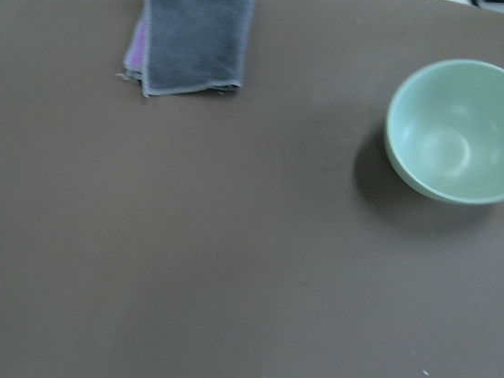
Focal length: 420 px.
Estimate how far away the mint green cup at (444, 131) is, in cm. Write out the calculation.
Real span ~ 12.6 cm
Edge pixels: (444, 61), (444, 200)
Span in the image = 200 - 61 = 139 px
Distance from the camera = focal length * real span / span in the image = 420 * 12.6 / 139 = 38.1 cm
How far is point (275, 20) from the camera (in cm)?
47.0
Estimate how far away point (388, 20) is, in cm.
45.8
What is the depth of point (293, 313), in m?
0.40
